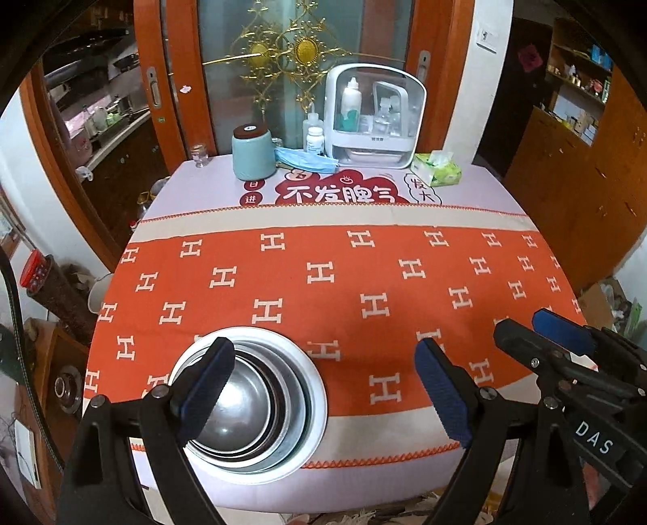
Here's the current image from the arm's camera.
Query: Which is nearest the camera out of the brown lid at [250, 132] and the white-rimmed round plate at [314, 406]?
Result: The white-rimmed round plate.
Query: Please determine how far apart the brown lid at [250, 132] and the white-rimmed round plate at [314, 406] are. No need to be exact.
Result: 58 centimeters.
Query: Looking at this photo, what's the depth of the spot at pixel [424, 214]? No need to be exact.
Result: 55 centimeters.
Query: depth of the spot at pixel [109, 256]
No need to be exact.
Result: 101 centimeters.
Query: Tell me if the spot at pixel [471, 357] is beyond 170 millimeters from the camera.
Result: Yes.
